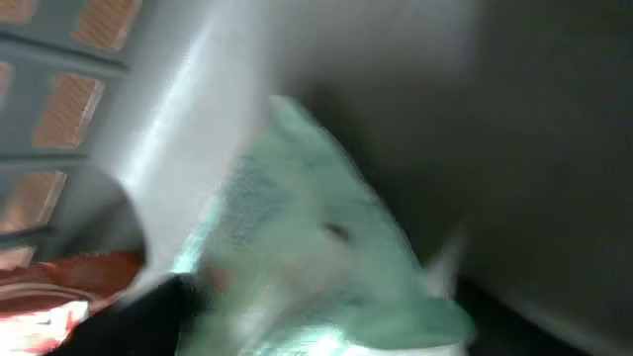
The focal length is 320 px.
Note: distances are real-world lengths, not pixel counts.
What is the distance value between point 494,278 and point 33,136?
0.463ft

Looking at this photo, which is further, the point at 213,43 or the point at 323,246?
the point at 213,43

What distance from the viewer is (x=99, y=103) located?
10.2cm

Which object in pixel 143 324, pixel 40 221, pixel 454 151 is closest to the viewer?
pixel 143 324

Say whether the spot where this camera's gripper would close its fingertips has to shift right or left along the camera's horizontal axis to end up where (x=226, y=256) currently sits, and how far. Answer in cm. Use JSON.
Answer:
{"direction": "left", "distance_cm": 2.3}

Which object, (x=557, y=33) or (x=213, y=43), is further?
(x=213, y=43)

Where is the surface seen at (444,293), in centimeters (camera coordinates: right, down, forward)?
(3.7, 3.4, 9.5)

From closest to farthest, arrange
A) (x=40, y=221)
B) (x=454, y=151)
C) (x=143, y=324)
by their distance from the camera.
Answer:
1. (x=143, y=324)
2. (x=454, y=151)
3. (x=40, y=221)

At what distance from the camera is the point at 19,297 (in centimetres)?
9.9

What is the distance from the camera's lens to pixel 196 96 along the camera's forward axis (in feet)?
0.360

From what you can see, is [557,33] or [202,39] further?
[202,39]

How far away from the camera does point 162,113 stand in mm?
113

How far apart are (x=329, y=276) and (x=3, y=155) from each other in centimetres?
9.7

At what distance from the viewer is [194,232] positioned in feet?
0.395

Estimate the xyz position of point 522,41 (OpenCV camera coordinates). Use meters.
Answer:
(0.053, -0.036, 0.083)

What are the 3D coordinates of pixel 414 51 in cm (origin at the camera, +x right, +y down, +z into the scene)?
(2.7, -3.6, 9.0)

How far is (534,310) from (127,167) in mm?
146

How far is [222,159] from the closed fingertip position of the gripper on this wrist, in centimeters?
5.5

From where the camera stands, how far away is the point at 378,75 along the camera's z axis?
94mm

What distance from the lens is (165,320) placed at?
0.078m

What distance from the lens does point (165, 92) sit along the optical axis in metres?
0.110

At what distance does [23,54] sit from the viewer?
7.7 centimetres

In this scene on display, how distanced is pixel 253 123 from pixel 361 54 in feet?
0.132

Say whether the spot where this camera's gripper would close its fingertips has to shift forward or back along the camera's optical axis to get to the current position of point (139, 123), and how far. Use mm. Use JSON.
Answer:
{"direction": "forward", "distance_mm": 18}

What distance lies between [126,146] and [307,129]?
0.073 m

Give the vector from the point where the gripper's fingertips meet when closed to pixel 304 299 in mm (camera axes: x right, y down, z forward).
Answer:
(-2, -6, -20)

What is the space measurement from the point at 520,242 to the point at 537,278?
1.2 cm
